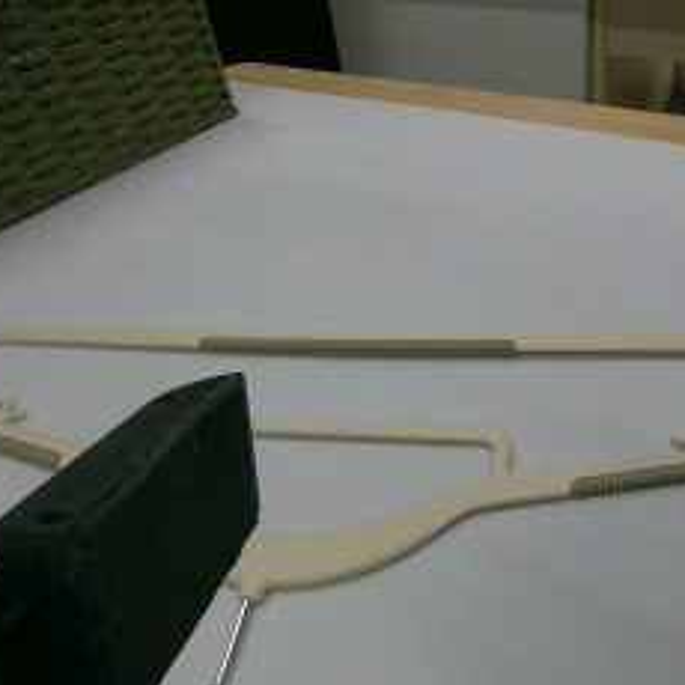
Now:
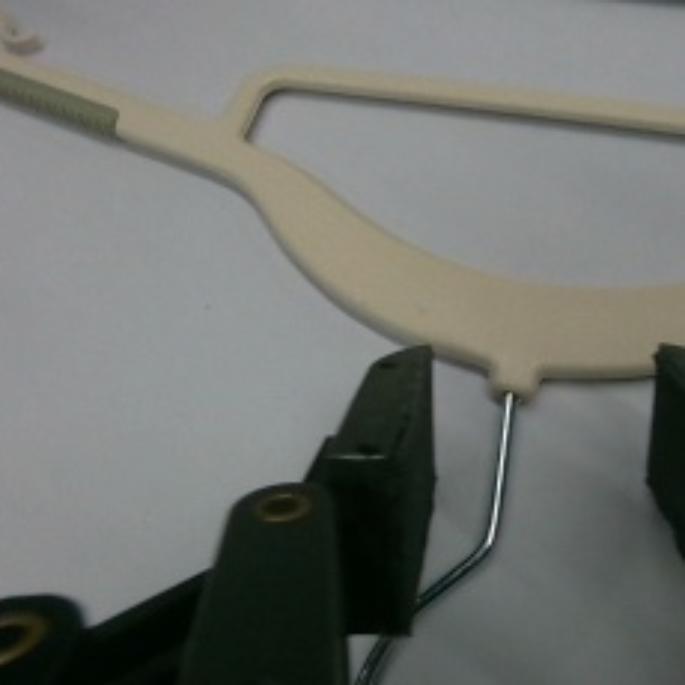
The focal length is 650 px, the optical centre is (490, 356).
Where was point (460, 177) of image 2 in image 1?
hidden
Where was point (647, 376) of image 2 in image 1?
[330, 582]
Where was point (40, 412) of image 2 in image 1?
out of view
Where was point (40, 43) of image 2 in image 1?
[25, 415]
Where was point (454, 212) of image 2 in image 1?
hidden
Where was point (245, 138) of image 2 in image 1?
hidden
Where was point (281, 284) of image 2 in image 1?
hidden
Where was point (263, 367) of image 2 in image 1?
hidden
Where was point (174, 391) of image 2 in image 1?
hidden
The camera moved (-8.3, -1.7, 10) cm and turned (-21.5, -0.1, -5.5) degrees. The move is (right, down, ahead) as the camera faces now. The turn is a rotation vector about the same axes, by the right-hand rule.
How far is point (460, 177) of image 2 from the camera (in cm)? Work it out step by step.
Match in image 1: hidden, so can't triangulate
Depth by eye ≈ 14.0 cm
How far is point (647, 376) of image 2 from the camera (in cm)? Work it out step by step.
Match in image 1: (330, 582)
Lens distortion: small
Without the rotation = (330, 582) rotated by (21.5, 0.1, 5.5) degrees = (331, 315)
Shift in x = 331 - 647 = -316 px
Pixels from centre = 331 - 490 = -159 px
Depth = (focal length × move right - pixels from centre × move ahead) / shift = (650 × (-8.3) - (-159) × 10) / (-316) = (-5395 - (-1590)) / (-316) = -3805 / (-316) = 12.0 cm
